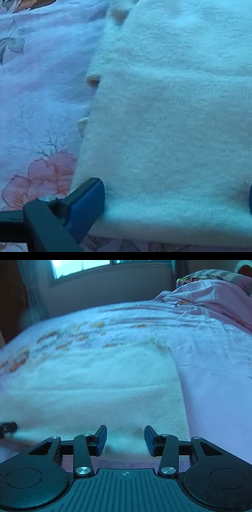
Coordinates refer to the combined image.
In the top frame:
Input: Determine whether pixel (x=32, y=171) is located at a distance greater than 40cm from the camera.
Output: no
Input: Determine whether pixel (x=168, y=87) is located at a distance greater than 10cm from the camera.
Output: yes
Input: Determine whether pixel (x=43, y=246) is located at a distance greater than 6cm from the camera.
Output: yes
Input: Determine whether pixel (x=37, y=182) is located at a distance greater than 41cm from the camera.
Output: no
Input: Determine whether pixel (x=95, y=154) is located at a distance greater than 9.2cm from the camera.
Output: yes
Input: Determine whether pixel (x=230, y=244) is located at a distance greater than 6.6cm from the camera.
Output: yes
